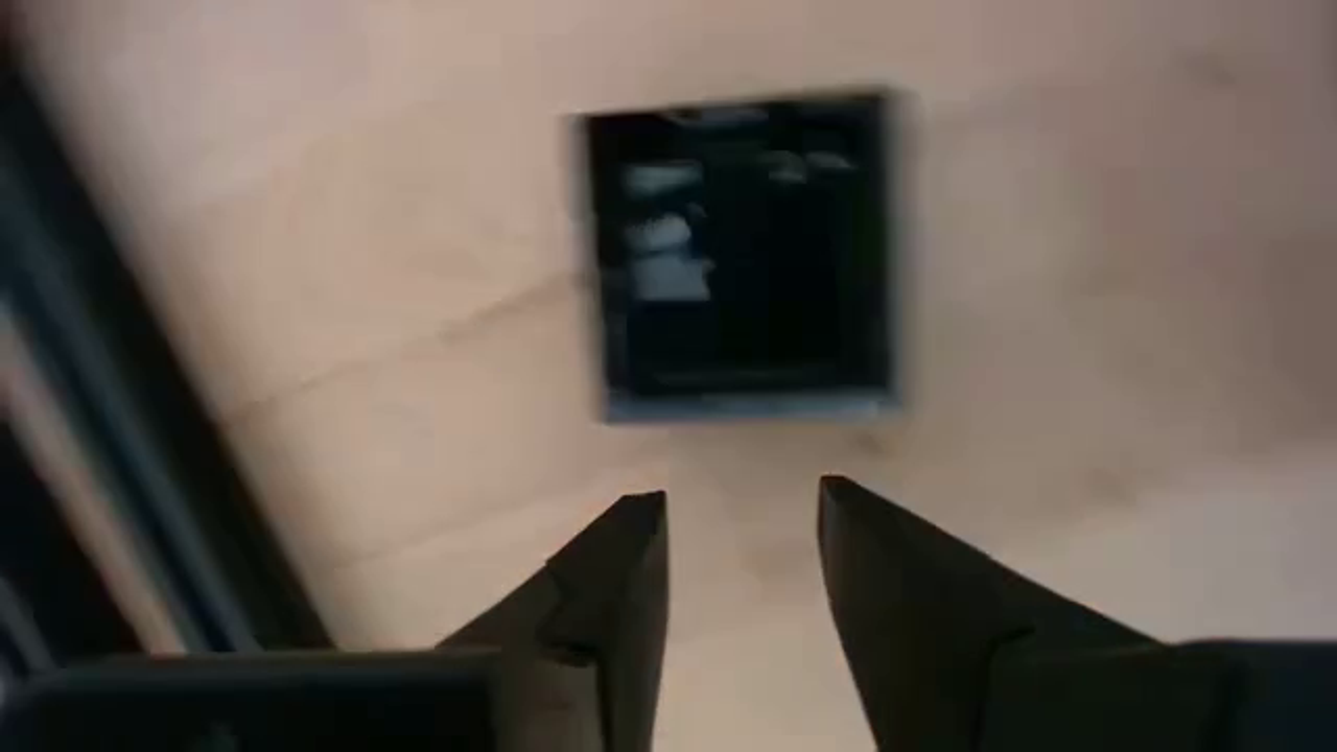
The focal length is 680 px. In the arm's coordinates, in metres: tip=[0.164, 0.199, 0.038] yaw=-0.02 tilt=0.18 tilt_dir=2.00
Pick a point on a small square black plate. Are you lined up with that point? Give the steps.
Small square black plate: pixel (740, 197)
Going straight down, the gripper lands at: (734, 429)
Error right in the image ~ 0.001 m
Error up in the image ~ 0.050 m
Image right, in the arm's axes = (cos(yaw), sin(yaw)) = (cos(-0.02), sin(-0.02)) = (1.000, -0.020)
Image up, in the arm's axes = (-sin(yaw), cos(yaw)) = (0.020, 1.000)
Move = error right * image right + error up * image up = 0.001 * (1.000, -0.020) + 0.050 * (0.020, 1.000) = (0.002, 0.050) m
New position = tip + move = (0.164, 0.199) + (0.002, 0.050) = (0.166, 0.249) m
Length of the move = sqrt(0.002**2 + 0.050**2) = 0.050 m
Lined up (within 0.02 m)? 0.050 >= 0.02, so no
